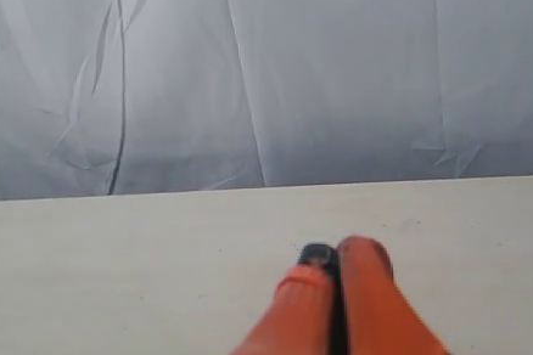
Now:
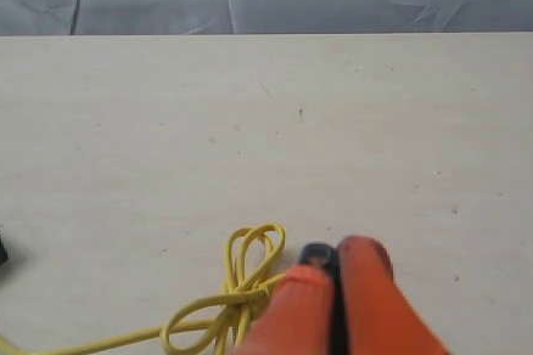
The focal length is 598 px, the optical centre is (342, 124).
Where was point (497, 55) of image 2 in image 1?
[519, 203]
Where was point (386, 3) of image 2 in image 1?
[408, 148]
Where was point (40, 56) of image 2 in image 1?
[84, 220]
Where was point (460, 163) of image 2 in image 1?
[493, 334]
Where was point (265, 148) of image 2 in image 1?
hidden
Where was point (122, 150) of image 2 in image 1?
[162, 326]
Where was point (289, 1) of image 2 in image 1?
[315, 150]
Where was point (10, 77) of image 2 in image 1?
[56, 244]
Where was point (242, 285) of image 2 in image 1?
out of view
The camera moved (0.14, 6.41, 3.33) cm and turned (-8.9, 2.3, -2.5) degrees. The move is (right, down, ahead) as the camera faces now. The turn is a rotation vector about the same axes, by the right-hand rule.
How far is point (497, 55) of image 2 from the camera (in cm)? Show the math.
In image 1: (519, 203)
Lens distortion: small
With the camera's turn undone = (519, 203) rotated by (8.9, -2.3, 2.5) degrees = (490, 116)
Shift in y = 116 - 55 = 61 px
Pixels from centre = 116 - 124 = -8 px
Depth = (focal length · move down - pixels from centre · move ahead) / shift = (598 · 6.41 - (-8) · 3.33) / 61 = (3833.18 - (-26.64)) / 61 = 3859.82 / 61 = 63.3 cm
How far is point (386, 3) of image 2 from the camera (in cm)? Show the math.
In image 1: (408, 148)
Lens distortion: small
With the camera's turn undone = (408, 148) rotated by (8.9, -2.3, 2.5) degrees = (385, 57)
Shift in y = 57 - 3 = 54 px
Pixels from centre = 57 - 124 = -67 px
Depth = (focal length · move down - pixels from centre · move ahead) / shift = (598 · 6.41 - (-67) · 3.33) / 54 = (3833.18 - (-223.11)) / 54 = 4056.29 / 54 = 75.1 cm
